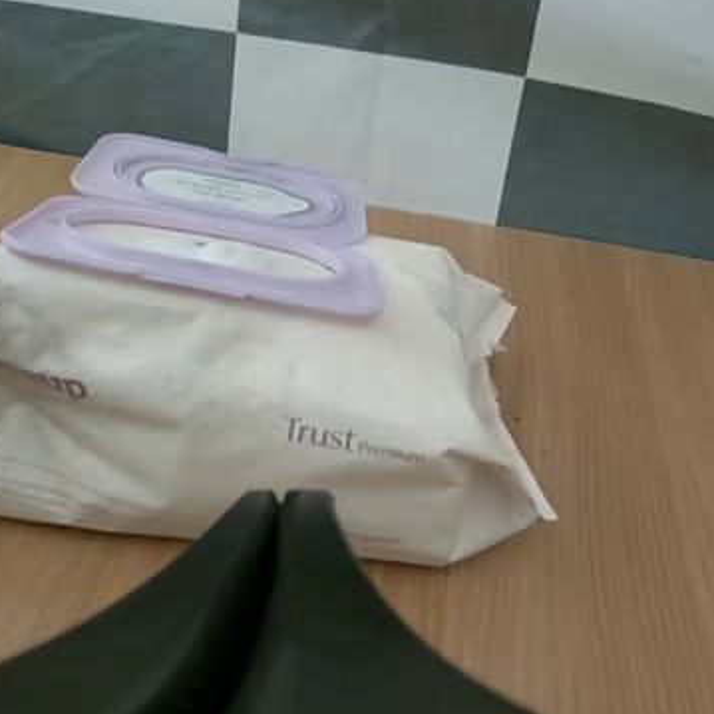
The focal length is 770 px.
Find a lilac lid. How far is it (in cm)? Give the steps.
Location: (132, 168)
Endpoints: (83, 158), (364, 215)
Apparent size = √((364 - 83)² + (215 - 158)²) = 287 px
True size ≈ 11.1 cm
Distance from the camera = focal length × true size / apparent size = 770 × 11.1 / 287 = 29.8 cm
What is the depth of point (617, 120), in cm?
40.3
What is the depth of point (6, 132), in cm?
45.2
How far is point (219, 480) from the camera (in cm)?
22.2
